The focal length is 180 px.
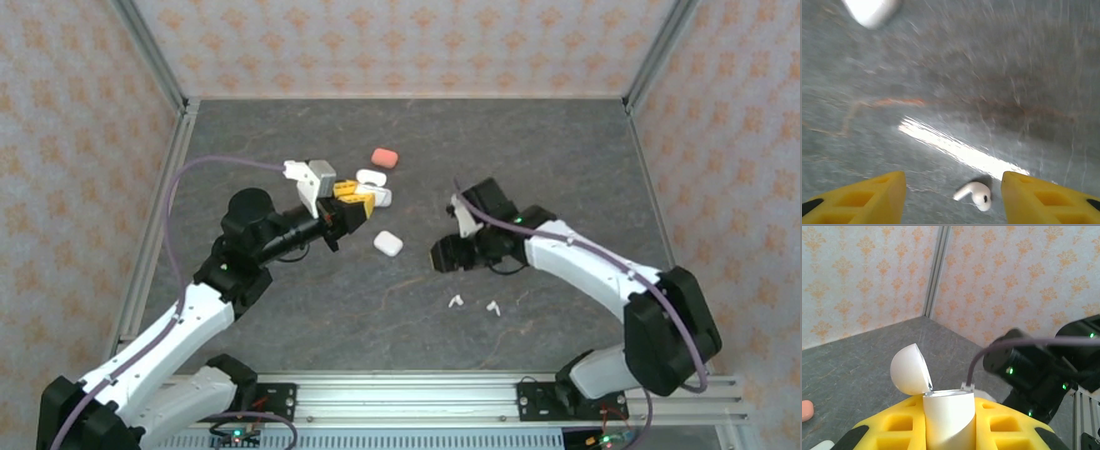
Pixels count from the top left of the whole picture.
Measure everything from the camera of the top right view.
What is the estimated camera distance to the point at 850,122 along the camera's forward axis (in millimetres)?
188

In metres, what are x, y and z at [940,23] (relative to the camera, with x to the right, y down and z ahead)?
(-0.009, -0.067, 0.139)

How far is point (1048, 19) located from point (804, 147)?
0.929 ft

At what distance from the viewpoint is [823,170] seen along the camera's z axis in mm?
215

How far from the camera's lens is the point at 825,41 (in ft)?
0.596

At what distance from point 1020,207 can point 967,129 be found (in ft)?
0.264

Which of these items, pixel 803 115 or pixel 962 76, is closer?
pixel 962 76

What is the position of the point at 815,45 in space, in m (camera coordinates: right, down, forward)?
(-0.143, -0.067, 0.187)

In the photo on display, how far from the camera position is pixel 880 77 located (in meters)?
0.166

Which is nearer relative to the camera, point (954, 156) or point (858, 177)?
point (954, 156)

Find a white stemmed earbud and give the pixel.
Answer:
[976,194]

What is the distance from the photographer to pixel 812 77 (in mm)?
196

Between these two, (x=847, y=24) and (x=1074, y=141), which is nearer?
(x=1074, y=141)

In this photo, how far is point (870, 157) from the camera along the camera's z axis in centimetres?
18.5

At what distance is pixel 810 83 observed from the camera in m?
0.198

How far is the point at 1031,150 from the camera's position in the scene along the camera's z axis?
13.1 cm

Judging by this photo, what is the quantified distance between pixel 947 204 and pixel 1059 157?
0.102 metres
